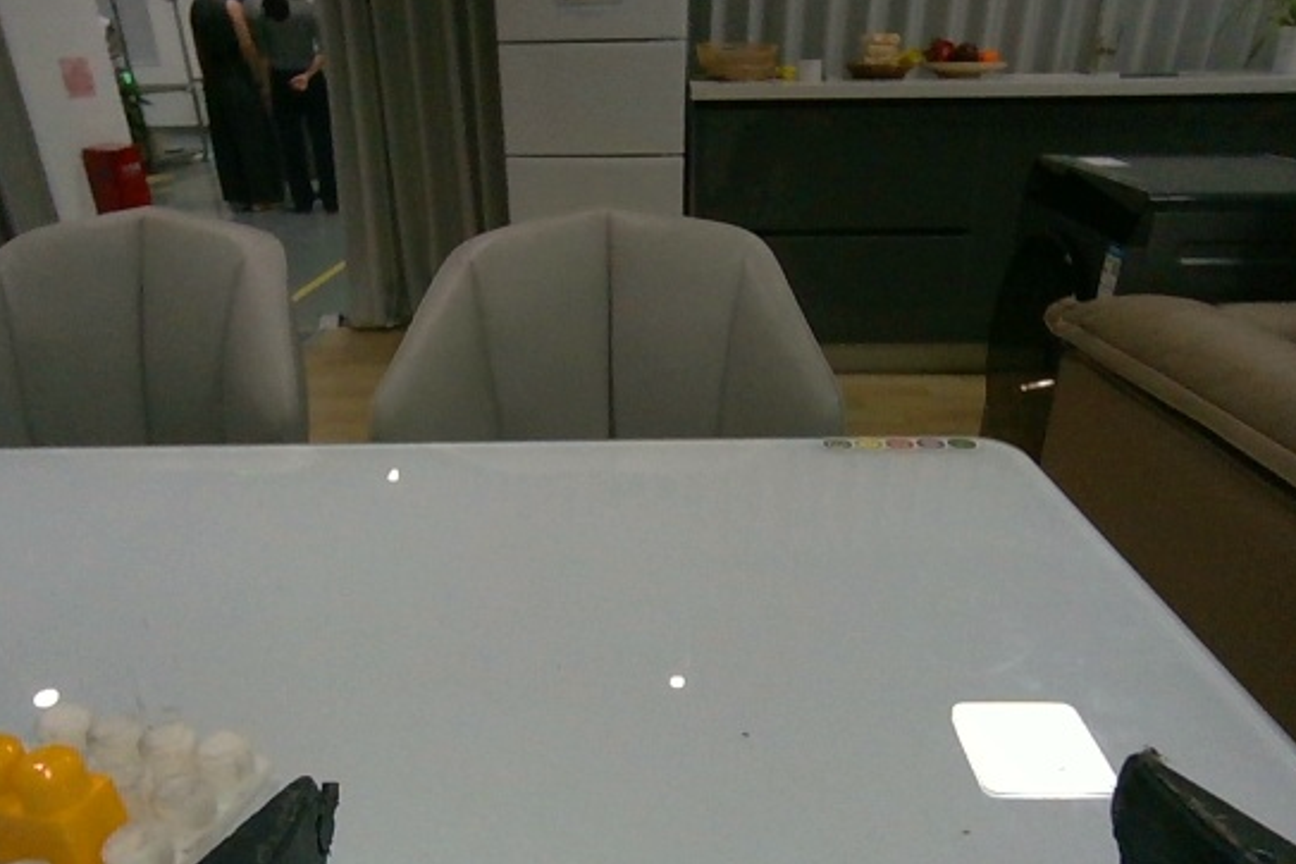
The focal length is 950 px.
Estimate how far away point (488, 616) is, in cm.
63.4
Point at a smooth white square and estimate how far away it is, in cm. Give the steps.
Pixel: (1032, 745)
Endpoints: (963, 750), (1101, 750)
Size in pixels = 1101 - 963 = 138 px
True size ≈ 7.5 cm
Distance from the camera = focal length · true size / size in pixels = 950 · 7.5 / 138 = 51.6 cm
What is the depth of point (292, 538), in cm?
74.2
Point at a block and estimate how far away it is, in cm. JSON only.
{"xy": [34, 805], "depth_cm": 40.0}
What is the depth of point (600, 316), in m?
1.004
